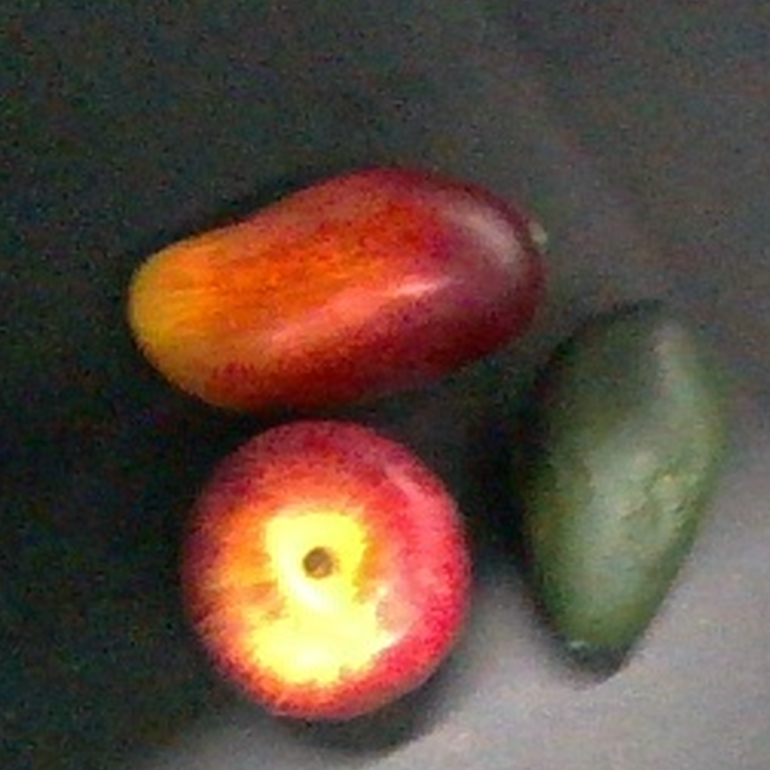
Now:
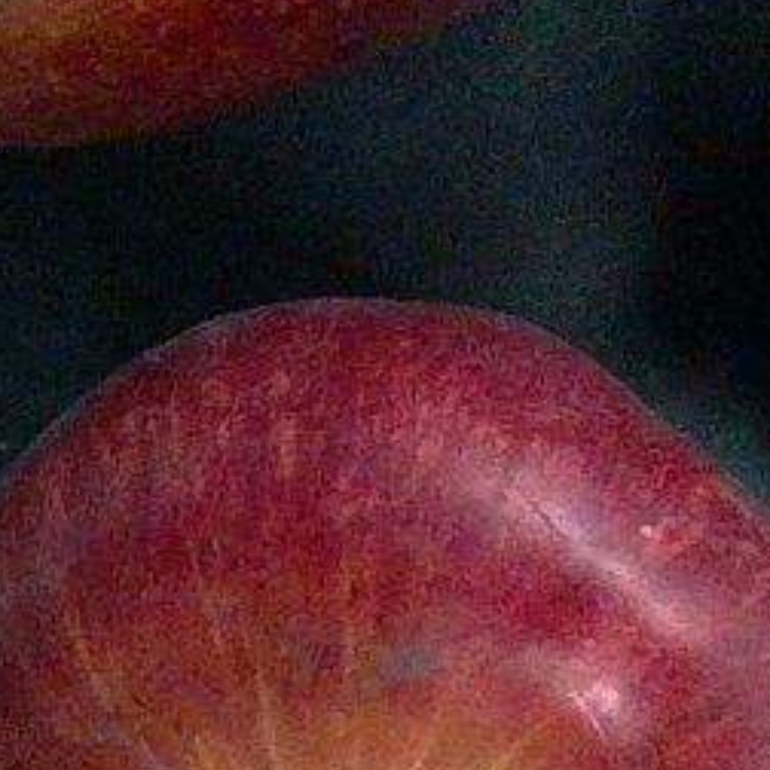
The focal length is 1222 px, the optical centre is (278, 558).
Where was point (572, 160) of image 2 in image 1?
[432, 446]
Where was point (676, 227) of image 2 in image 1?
[471, 475]
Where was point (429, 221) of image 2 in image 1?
hidden
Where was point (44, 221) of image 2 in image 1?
[216, 447]
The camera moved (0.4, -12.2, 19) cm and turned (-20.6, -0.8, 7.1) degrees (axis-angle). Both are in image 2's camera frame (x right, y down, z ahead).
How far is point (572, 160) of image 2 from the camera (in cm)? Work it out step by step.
In image 1: (432, 446)
Lens distortion: small
With the camera's turn undone = (432, 446) rotated by (20.6, 0.8, -7.1) degrees = (421, -56)
Parallax in y = -56 - 160 = -216 px
Pixels from centre = -56 - 558 = -614 px
Depth = (focal length * move down - pixels from centre * move ahead) / parallax = (1222 * (-12.2) - (-614) * 19) / (-216) = (-14908.4 - (-11666)) / (-216) = -3242.4 / (-216) = 15.0 cm
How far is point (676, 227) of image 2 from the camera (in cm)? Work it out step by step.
In image 1: (471, 475)
Lens distortion: small
With the camera's turn undone = (471, 475) rotated by (20.6, 0.8, -7.1) degrees = (467, -26)
Parallax in y = -26 - 227 = -253 px
Pixels from centre = -26 - 558 = -584 px
Depth = (focal length * move down - pixels from centre * move ahead) / parallax = (1222 * (-12.2) - (-584) * 19) / (-253) = (-14908.4 - (-11096)) / (-253) = -3812.4 / (-253) = 15.1 cm
